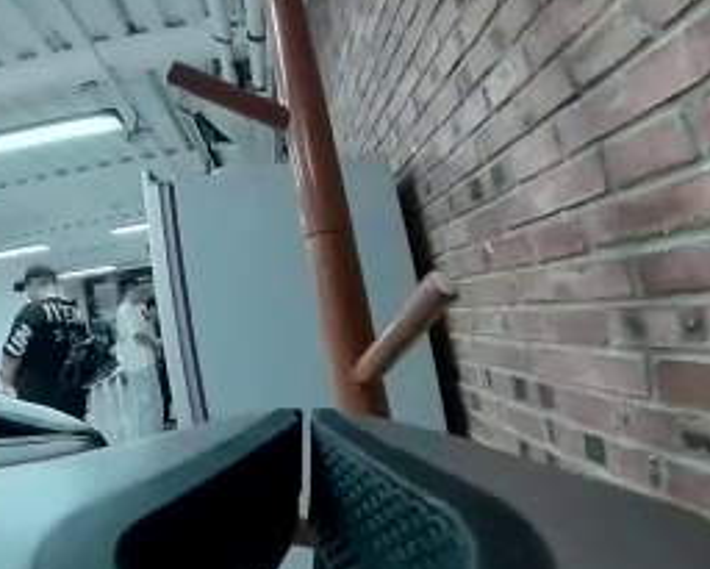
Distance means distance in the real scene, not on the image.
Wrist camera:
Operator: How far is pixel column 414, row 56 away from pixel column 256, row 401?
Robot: 30.7 inches
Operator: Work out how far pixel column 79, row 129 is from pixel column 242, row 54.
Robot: 49.1 inches
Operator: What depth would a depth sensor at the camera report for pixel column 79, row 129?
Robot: 88.7 inches
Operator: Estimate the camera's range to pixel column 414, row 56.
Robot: 31.0 inches
